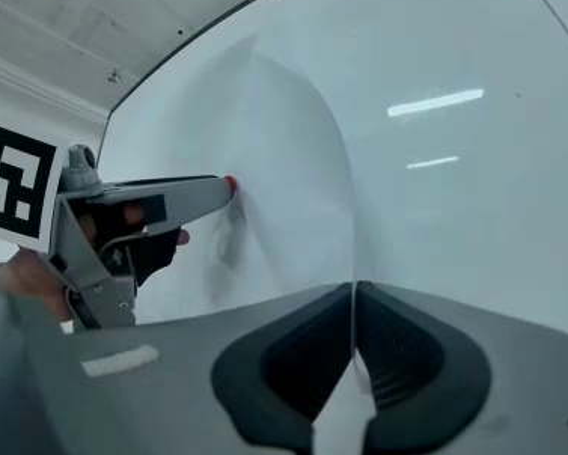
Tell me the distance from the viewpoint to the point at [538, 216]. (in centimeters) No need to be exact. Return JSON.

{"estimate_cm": 9}

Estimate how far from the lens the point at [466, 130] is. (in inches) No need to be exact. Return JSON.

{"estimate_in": 5}

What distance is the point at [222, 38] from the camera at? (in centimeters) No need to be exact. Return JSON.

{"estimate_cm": 31}

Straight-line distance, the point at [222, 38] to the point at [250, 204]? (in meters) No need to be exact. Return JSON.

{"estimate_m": 0.30}

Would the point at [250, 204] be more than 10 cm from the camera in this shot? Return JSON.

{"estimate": true}

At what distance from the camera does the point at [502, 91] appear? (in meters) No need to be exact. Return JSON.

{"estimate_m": 0.10}

